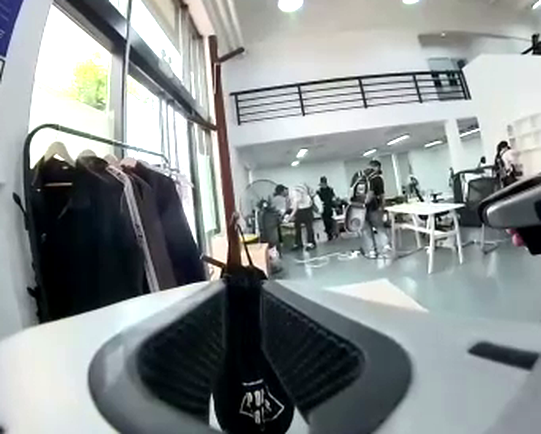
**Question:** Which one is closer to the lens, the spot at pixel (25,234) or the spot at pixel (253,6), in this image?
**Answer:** The spot at pixel (25,234).

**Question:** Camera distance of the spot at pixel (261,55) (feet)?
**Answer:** 15 feet.

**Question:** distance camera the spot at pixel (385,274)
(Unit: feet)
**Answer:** 10 feet.

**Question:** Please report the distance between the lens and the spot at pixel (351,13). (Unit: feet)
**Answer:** 14 feet.

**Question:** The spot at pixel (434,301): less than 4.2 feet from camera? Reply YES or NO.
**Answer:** NO.

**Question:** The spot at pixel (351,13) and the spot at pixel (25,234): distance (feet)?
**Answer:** 21 feet.

